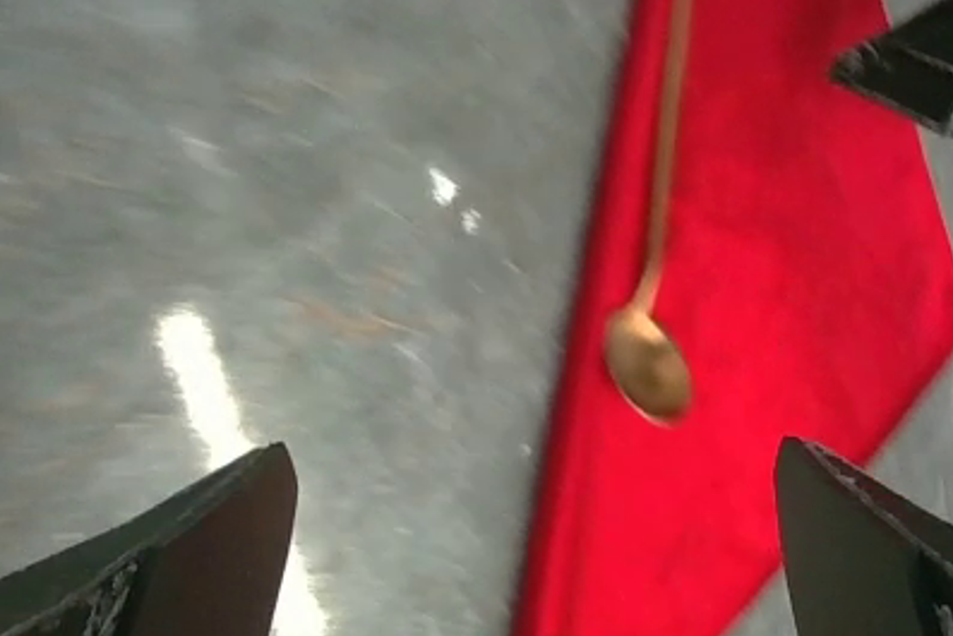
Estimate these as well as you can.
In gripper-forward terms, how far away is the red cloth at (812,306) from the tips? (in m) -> 0.251 m
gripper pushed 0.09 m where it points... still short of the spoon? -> yes
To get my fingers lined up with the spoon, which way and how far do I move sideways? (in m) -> 0.048 m right
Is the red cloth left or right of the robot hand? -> right
